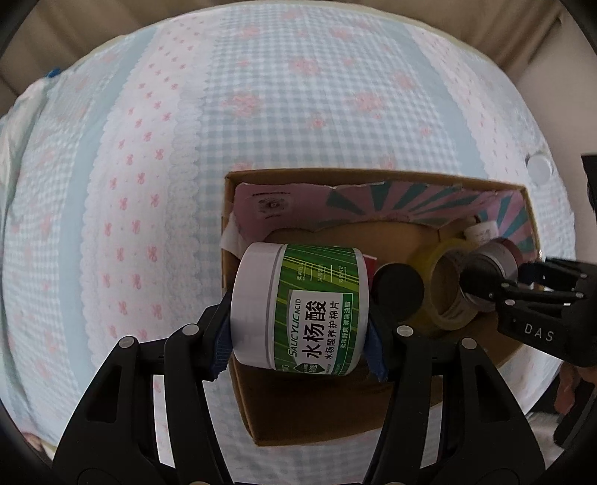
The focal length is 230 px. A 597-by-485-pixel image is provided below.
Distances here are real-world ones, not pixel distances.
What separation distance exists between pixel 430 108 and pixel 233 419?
459 mm

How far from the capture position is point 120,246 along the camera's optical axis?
181 millimetres

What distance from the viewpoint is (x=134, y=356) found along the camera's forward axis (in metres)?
0.055

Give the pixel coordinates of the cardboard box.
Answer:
[261,410]

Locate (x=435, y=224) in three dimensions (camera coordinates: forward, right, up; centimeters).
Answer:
(21.6, 14.7, 0.6)

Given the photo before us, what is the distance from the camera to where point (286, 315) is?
0.085m

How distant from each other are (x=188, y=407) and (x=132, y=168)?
24.9 cm

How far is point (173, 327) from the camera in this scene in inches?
6.81

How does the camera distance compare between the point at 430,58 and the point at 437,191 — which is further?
the point at 430,58

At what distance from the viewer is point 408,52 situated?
30.0 cm

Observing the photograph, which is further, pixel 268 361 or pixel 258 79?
pixel 258 79

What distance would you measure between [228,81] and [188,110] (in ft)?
0.212

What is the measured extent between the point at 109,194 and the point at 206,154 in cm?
12.6

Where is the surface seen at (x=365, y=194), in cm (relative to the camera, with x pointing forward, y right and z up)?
(15.6, 4.6, 2.5)

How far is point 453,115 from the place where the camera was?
274mm

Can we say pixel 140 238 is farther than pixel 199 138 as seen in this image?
No

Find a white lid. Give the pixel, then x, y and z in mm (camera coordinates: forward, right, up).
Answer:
(255,306), at (87, -17, -30)

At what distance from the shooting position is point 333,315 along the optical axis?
0.085 m

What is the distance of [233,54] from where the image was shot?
0.250 metres
